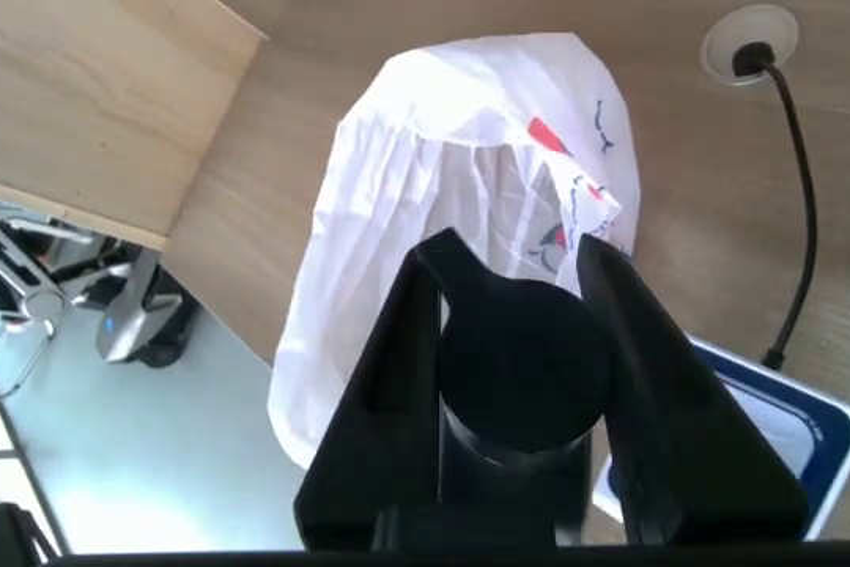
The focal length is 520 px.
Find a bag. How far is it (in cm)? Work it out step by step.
Pixel: (484, 148)
Endpoints: (291, 299), (618, 90)
Apparent span = sqrt((618 - 291)^2 + (299 - 90)^2) = 388 px
Real span ≈ 28.8 cm
Depth = focal length * real span / apparent span = 520 * 28.8 / 388 = 38.6 cm
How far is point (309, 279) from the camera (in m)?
0.421
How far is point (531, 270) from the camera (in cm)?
37.8
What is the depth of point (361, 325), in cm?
42.9
